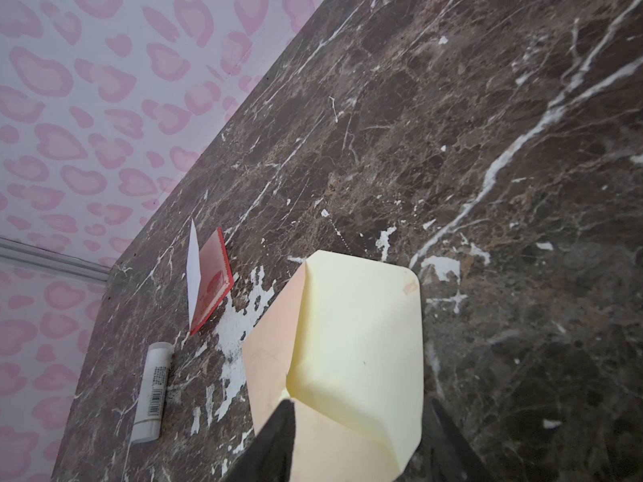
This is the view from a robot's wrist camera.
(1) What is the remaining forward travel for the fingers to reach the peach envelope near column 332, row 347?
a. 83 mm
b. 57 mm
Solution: a
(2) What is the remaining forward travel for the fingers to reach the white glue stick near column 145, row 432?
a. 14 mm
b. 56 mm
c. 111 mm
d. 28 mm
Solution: c
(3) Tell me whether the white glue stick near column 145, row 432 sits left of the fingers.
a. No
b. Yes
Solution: b
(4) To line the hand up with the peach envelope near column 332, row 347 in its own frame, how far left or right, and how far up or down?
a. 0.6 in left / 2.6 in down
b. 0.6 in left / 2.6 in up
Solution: a
